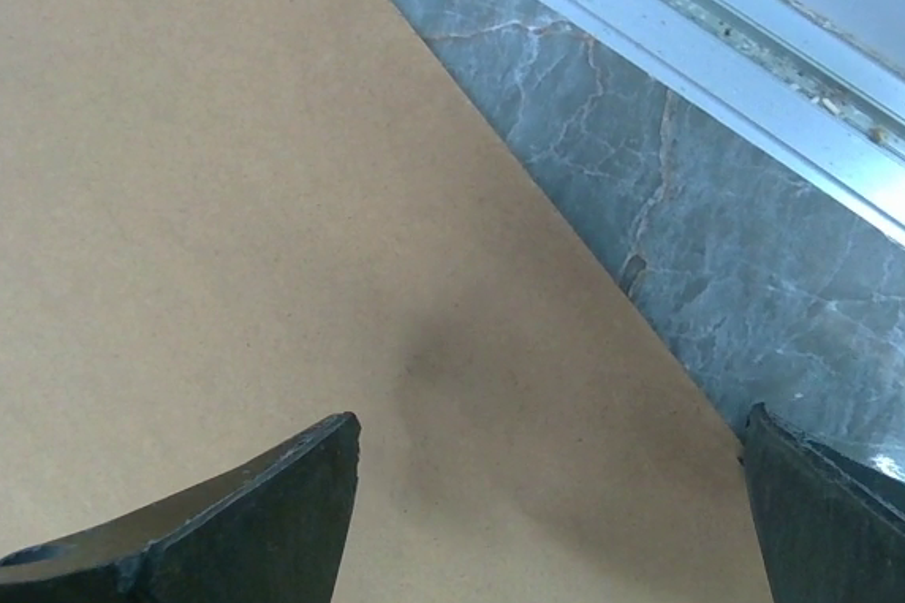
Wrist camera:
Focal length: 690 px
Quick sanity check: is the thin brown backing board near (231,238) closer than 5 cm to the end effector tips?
No

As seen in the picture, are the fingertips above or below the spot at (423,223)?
Below

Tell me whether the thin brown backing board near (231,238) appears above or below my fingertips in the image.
Above

